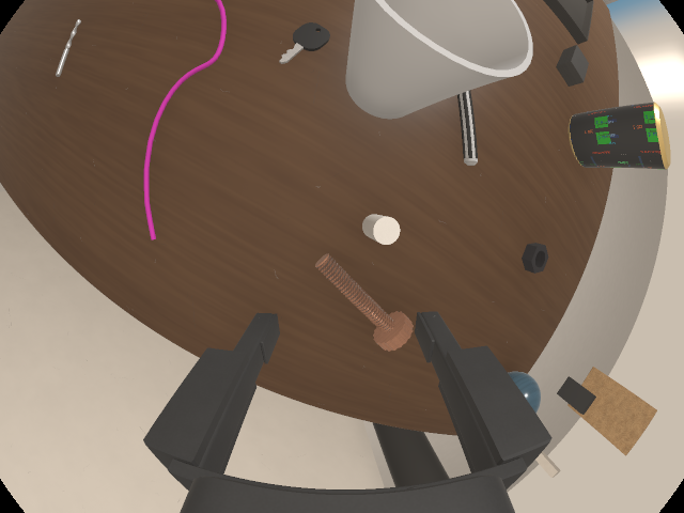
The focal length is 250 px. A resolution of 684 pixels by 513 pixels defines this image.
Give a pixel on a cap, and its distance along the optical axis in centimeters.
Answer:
(381,229), 14.3 centimeters

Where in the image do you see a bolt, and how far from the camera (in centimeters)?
(389, 327), 16.8 centimeters

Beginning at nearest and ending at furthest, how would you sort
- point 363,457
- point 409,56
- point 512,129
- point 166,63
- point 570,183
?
point 409,56
point 166,63
point 512,129
point 570,183
point 363,457

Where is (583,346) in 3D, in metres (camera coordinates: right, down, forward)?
(2.134, 0.800, 1.419)

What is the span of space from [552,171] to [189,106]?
32.6 cm

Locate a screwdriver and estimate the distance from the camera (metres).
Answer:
(467, 128), 0.155 metres

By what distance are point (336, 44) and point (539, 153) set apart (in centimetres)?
20.8

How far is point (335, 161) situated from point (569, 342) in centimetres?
224.9

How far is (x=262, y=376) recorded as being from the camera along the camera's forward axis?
0.183 meters

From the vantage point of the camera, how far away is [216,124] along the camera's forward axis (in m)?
0.140

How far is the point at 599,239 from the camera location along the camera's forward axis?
3.874ft

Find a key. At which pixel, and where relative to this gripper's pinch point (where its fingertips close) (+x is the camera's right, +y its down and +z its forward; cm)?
(307, 40), offset (-2.8, -19.6, -3.0)

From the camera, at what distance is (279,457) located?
12.11 inches

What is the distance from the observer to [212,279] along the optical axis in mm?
161

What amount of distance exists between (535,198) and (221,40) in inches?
11.73

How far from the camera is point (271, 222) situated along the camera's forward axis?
160 millimetres

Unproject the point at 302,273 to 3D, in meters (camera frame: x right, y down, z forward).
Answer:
(-0.026, 0.011, 0.170)

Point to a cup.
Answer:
(423,67)

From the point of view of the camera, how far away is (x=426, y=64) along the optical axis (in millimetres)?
68

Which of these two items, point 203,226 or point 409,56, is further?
point 203,226

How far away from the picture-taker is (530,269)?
19.4 centimetres

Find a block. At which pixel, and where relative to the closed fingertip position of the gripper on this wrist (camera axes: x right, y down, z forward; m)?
(563,75), offset (0.263, -0.262, 0.002)
